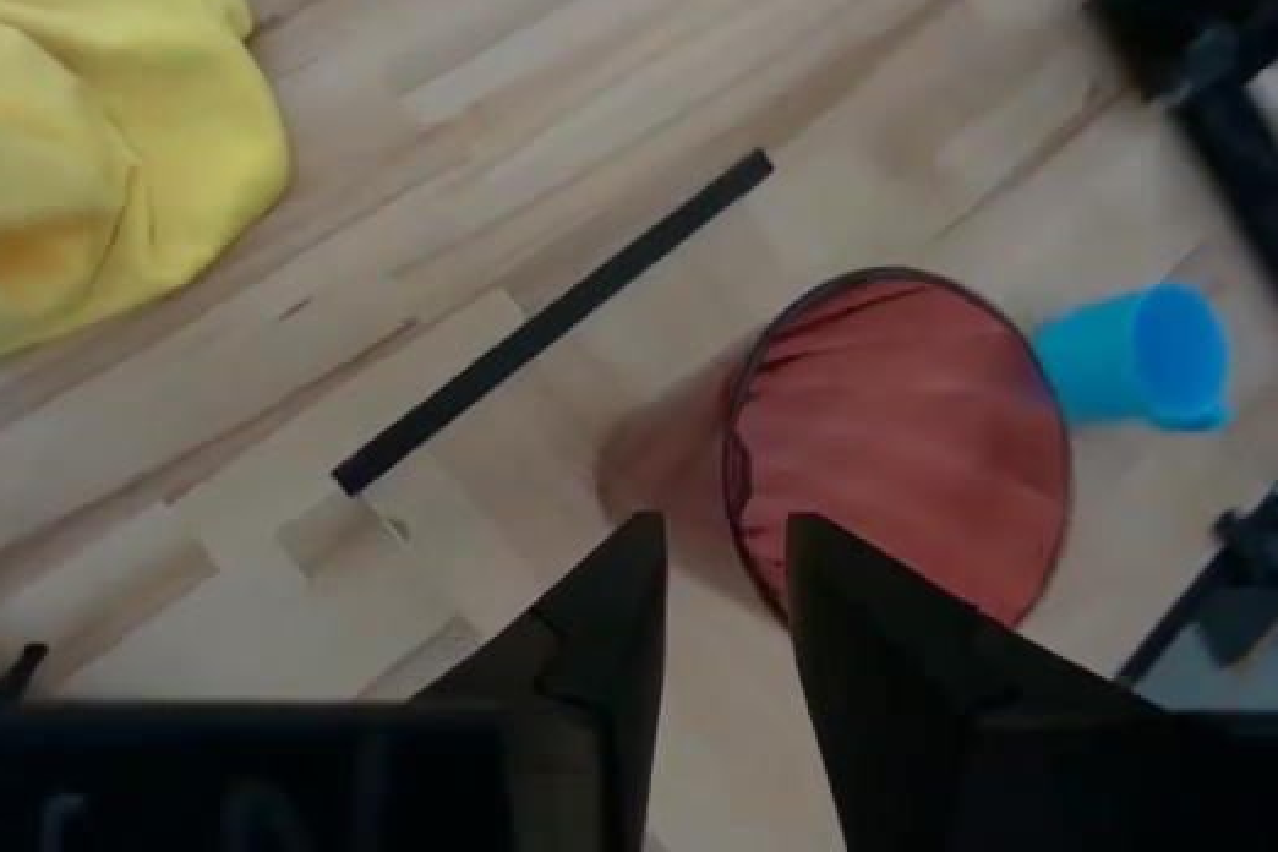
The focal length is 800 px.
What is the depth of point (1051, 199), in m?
0.596
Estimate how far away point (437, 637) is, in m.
0.427
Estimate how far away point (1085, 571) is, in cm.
57.7
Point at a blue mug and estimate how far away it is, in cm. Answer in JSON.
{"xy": [1132, 353], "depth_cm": 50.1}
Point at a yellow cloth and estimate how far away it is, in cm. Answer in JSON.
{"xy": [77, 143], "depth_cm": 35.4}
